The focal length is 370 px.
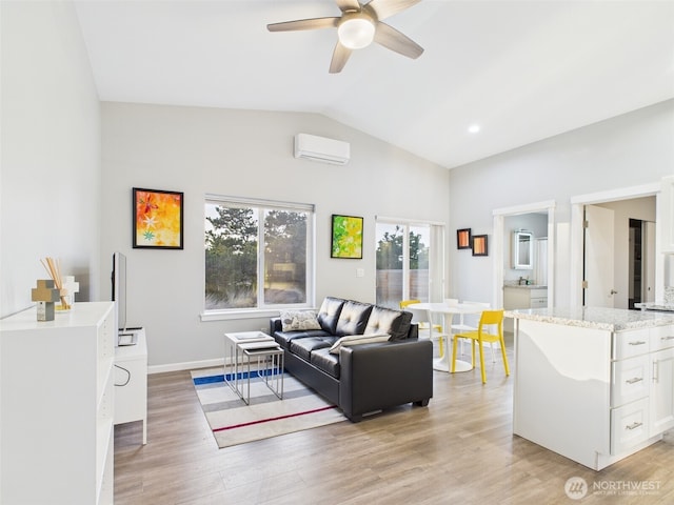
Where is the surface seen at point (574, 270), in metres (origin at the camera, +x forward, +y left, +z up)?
(4.82, -3.12, -0.24)

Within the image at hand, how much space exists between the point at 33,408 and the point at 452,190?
21.5ft

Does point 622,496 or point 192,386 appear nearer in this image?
point 622,496

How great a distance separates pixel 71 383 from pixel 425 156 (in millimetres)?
6052

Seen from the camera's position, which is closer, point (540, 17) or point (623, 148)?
point (540, 17)

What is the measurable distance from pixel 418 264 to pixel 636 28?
162 inches

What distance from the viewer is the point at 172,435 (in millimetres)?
2779

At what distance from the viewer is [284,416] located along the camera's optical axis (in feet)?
10.2

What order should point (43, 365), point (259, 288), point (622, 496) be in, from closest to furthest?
1. point (43, 365)
2. point (622, 496)
3. point (259, 288)

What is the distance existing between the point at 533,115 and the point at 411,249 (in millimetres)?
2705

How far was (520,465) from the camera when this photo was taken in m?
2.39

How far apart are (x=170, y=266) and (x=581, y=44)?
479 centimetres

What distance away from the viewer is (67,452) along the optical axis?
3.64ft

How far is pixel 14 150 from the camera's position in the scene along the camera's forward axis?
1.45 meters

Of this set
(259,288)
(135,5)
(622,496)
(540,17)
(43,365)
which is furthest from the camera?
(259,288)

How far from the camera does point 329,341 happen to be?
393 centimetres

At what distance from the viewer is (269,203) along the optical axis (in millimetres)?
4973

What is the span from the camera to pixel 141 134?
4.20 metres

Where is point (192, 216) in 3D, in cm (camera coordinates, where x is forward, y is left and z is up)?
(446, 176, 44)

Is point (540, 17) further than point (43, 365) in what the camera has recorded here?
Yes

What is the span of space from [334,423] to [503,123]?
14.2 ft

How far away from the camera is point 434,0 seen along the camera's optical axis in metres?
2.99

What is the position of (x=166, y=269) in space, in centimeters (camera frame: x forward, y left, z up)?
(433, 201, -20)
